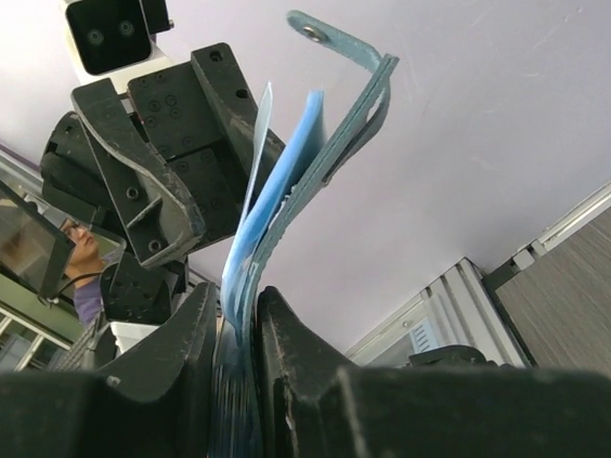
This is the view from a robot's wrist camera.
Order the surface at (456, 132) and the surface at (224, 395) by distance to the camera: which is closest?

surface at (224, 395)

Range to the surface at (398, 43) in inches? Round it.

23

Which one's further back, the surface at (156, 264) or the surface at (438, 114)?

surface at (438, 114)

How far into the scene is the surface at (371, 313), counting from the camera in inches? Round it.

32

Give me the range from the camera to the surface at (56, 258). (in inches) Round it.

23

Checking: how far is the surface at (56, 258) from the surface at (224, 395) in inches? Round it.

23

